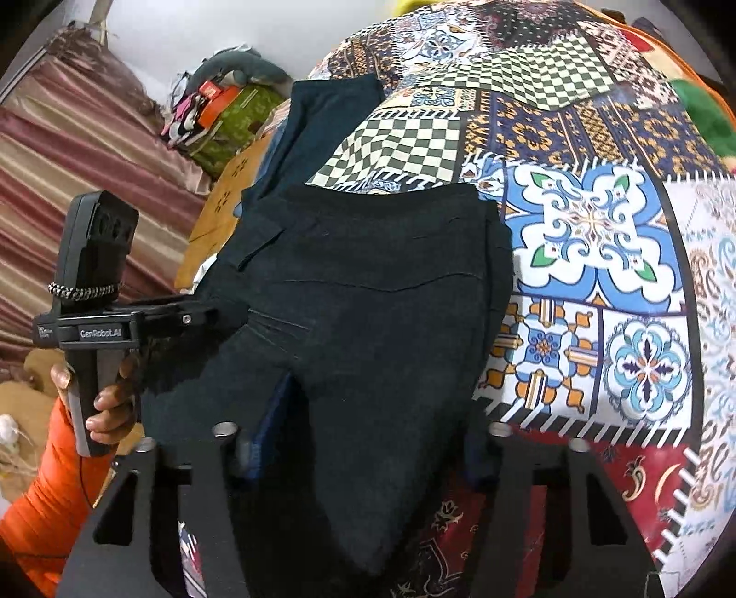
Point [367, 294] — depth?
14.6 centimeters.

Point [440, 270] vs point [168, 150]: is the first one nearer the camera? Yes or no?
Yes.

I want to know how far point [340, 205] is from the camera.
18.7 centimeters.

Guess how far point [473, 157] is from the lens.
20.8 centimeters.

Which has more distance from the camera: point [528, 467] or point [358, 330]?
Point [358, 330].

